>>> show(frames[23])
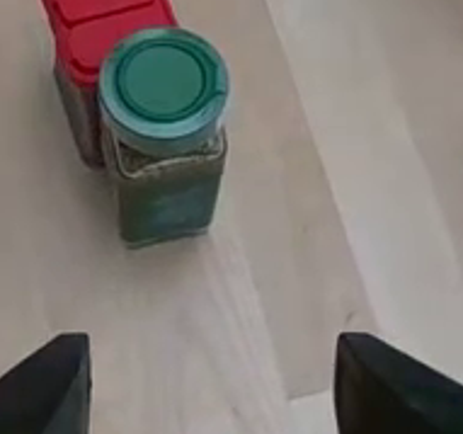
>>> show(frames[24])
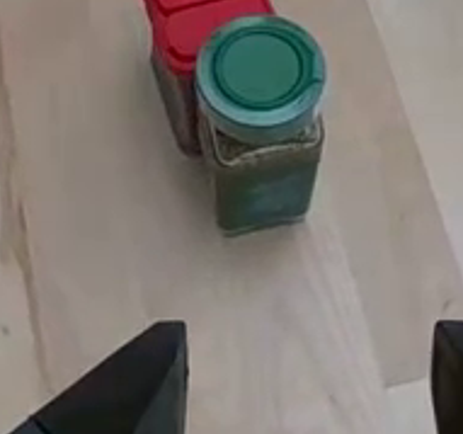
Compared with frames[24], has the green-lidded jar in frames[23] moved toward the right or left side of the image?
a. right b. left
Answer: b.
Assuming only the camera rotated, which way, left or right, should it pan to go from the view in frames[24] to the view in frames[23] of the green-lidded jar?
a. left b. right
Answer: b.
